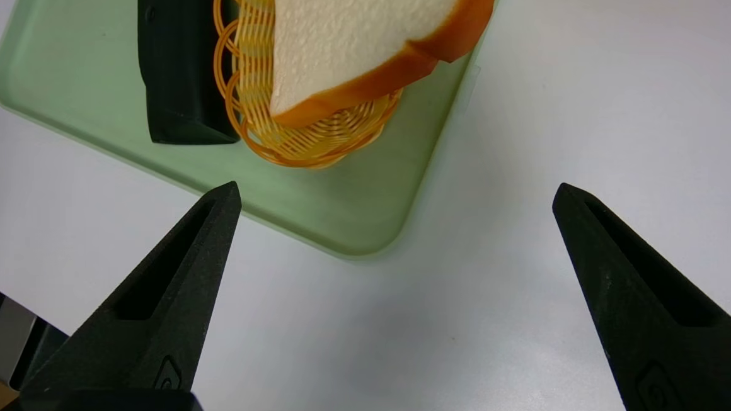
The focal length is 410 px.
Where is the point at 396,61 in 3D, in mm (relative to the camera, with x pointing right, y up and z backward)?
(13, 64, -183)

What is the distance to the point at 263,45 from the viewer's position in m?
0.250

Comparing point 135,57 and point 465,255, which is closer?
point 465,255

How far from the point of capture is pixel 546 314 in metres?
0.228

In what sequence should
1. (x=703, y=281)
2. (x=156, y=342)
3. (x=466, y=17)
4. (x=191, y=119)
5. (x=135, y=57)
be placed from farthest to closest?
(x=135, y=57), (x=191, y=119), (x=703, y=281), (x=466, y=17), (x=156, y=342)

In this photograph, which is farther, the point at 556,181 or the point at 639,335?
the point at 556,181

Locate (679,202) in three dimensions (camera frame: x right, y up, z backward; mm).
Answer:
(167, 2, -219)

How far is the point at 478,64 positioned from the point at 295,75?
0.370 ft

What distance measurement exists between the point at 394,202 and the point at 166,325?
0.626ft

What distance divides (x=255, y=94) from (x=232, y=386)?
0.190 metres

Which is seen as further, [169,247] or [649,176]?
[649,176]

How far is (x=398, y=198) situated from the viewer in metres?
0.255

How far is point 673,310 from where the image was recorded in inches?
2.99

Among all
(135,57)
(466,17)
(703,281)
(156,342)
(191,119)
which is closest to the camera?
(156,342)

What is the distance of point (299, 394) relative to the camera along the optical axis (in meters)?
0.257

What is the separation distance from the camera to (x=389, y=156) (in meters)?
0.259

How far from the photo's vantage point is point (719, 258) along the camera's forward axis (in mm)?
211

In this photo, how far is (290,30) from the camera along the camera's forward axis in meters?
0.234

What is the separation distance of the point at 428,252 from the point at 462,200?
3.7 cm

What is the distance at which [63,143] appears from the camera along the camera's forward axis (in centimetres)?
33.1

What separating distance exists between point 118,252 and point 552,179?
0.307 m

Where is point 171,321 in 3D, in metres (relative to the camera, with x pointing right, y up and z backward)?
(-0.037, -0.022, -0.076)

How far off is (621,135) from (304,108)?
0.178 metres
